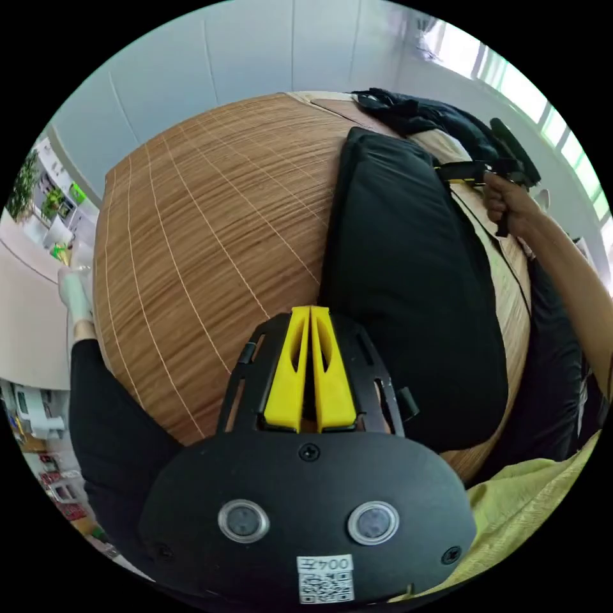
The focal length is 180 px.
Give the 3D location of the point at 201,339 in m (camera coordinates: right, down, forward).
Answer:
(-0.138, 0.034, 0.202)

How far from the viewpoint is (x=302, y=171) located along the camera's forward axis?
0.297 meters

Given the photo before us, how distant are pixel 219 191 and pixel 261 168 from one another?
10.2 centimetres

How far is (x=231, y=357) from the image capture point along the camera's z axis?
0.663 feet

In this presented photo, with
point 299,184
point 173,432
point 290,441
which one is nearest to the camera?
point 290,441

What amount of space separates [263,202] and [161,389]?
0.324 metres

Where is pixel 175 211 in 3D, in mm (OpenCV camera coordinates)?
(-256, -192, 253)

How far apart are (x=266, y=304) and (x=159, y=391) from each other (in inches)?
7.53

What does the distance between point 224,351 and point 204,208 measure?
25.4cm

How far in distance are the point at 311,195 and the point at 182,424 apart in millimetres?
402

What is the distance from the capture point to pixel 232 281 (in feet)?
0.740

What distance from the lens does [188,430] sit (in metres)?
0.169

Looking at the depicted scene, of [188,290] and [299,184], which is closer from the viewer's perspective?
[188,290]

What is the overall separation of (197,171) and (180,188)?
62 mm

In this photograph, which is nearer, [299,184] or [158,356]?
[158,356]

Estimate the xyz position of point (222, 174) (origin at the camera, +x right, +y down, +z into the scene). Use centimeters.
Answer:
(-18.5, -29.0, 28.6)

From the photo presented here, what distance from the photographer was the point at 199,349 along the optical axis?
19.9 centimetres

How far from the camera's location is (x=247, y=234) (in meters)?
0.246

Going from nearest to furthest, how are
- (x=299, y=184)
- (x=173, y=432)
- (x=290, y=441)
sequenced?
1. (x=290, y=441)
2. (x=173, y=432)
3. (x=299, y=184)

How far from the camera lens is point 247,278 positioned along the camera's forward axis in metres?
0.228

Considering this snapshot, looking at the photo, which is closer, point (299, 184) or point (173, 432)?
point (173, 432)

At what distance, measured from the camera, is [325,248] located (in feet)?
0.784

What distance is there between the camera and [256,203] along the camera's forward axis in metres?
0.265
